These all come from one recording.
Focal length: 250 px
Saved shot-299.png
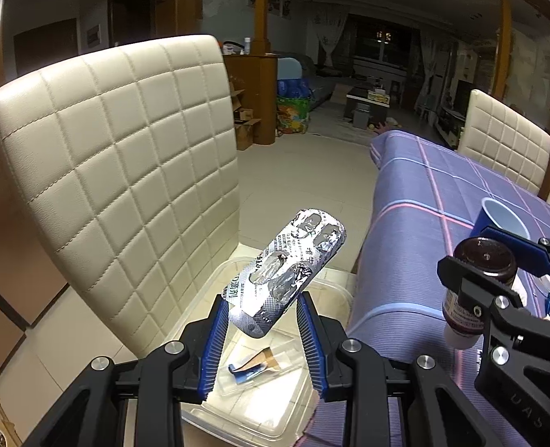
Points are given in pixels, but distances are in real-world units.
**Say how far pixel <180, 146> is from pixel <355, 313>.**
327 millimetres.

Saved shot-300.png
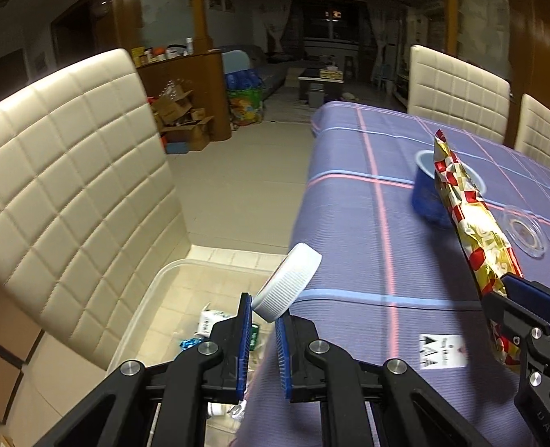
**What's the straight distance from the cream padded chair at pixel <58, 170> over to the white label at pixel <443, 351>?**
450 millimetres.

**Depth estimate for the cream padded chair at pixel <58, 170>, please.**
237 millimetres.

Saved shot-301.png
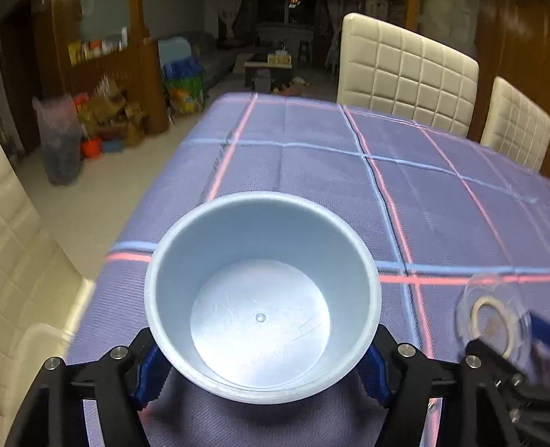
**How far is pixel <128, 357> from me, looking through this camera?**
64 millimetres.

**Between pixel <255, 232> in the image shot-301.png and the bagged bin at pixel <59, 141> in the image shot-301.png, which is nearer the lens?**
Pixel <255, 232> in the image shot-301.png.

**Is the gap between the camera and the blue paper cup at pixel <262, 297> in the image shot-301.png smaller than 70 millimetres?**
No.

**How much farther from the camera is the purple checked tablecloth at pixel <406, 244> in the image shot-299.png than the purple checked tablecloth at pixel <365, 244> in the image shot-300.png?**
38 millimetres.

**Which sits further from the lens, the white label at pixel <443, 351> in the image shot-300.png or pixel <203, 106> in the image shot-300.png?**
Pixel <203, 106> in the image shot-300.png.

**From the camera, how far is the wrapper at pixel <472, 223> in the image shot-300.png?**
144 millimetres.

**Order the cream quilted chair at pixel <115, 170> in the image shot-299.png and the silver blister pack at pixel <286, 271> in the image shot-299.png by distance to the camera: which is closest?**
The silver blister pack.

